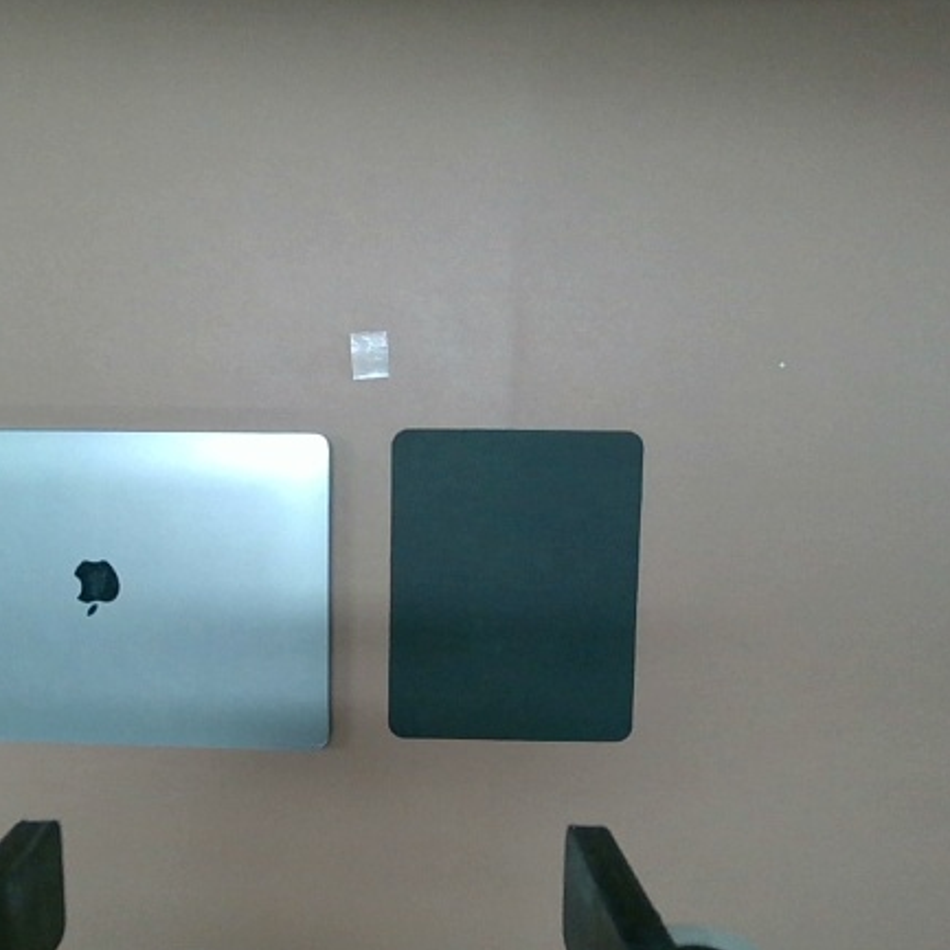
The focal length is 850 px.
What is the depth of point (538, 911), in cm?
58.5
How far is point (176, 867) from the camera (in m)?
0.59
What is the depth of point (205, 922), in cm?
59.5
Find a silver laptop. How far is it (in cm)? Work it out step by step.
Pixel: (91, 589)
Opposite edges: (101, 743), (104, 434)
Apparent span = √((104 - 101)² + (743 - 434)²) = 309 px
Real span ≈ 20.9 cm
Depth = focal length · real span / apparent span = 850 · 20.9 / 309 = 57.5 cm
